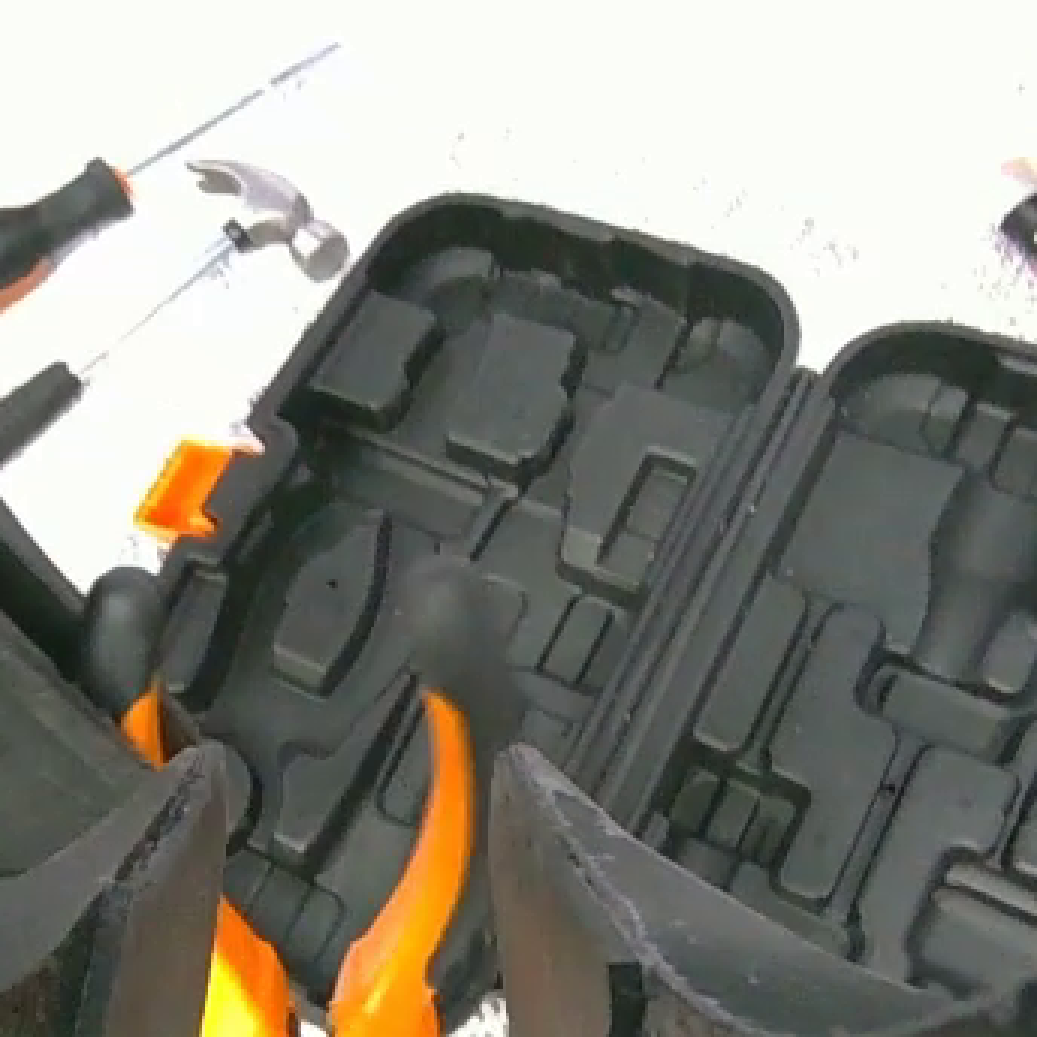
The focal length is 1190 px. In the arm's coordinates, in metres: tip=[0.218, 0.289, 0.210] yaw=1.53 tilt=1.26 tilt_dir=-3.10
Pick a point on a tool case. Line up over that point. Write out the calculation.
Tool case: pixel (923, 637)
Going straight down, the gripper lands at: (538, 946)
Offset right in the picture ≈ 0.111 m
Offset up in the picture ≈ 0.080 m
Picture right, in the arm's axes = (cos(yaw), sin(yaw)) = (cos(1.53), sin(1.53)) = (0.041, 0.999)
Picture up, in the arm's axes = (-sin(yaw), cos(yaw)) = (-0.999, 0.041)
Move = offset right * picture right + offset up * picture up = 0.111 * (0.041, 0.999) + 0.080 * (-0.999, 0.041) = (-0.075, 0.114) m
Target = tip + move = (0.218, 0.289) + (-0.075, 0.114) = (0.143, 0.403) m
Length of the move = sqrt((-0.075)^2 + 0.114^2) = 0.136 m
Lined up to begin with (within 0.02 m)? 0.136 >= 0.02, so no
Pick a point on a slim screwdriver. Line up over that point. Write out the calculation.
Slim screwdriver: pixel (4, 251)
Going straight down, the gripper lands at: (538, 946)
Offset right in the picture ≈ -0.184 m
Offset up in the picture ≈ 0.254 m
Picture right, in the arm's axes = (cos(yaw), sin(yaw)) = (cos(1.53), sin(1.53)) = (0.041, 0.999)
Picture up, in the arm's axes = (-sin(yaw), cos(yaw)) = (-0.999, 0.041)
Move = offset right * picture right + offset up * picture up = -0.184 * (0.041, 0.999) + 0.254 * (-0.999, 0.041) = (-0.261, -0.173) m
Target = tip + move = (0.218, 0.289) + (-0.261, -0.173) = (-0.043, 0.116) m
Length of the move = sqrt((-0.261)^2 + (-0.173)^2) = 0.313 m
Lined up to begin with (within 0.02 m)? 0.313 >= 0.02, so no
